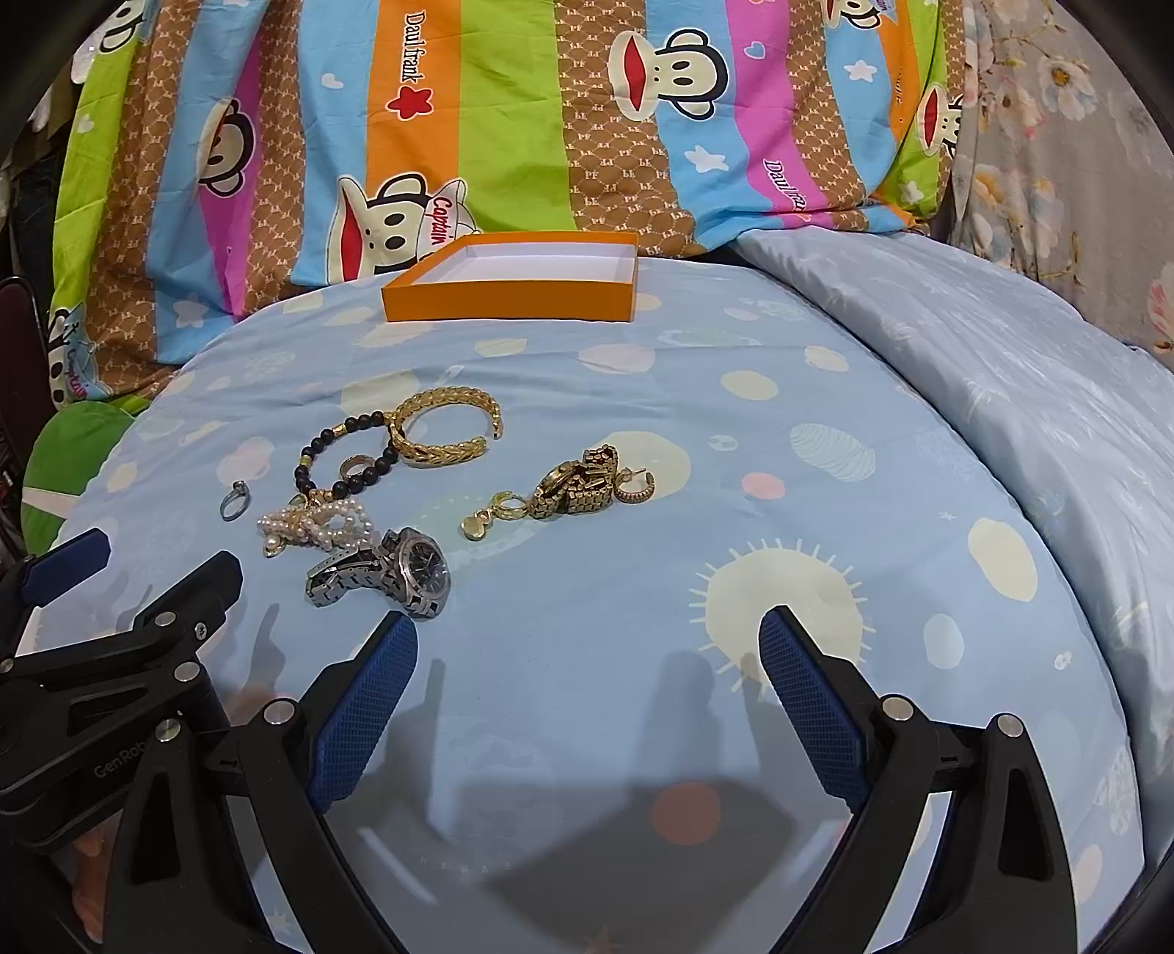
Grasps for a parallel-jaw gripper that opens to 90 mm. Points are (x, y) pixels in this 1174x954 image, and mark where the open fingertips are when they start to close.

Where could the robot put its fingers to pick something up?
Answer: [[374, 649], [450, 517]]

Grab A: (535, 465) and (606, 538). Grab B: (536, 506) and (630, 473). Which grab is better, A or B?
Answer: A

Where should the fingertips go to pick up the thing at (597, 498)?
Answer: [[552, 463], [620, 521]]

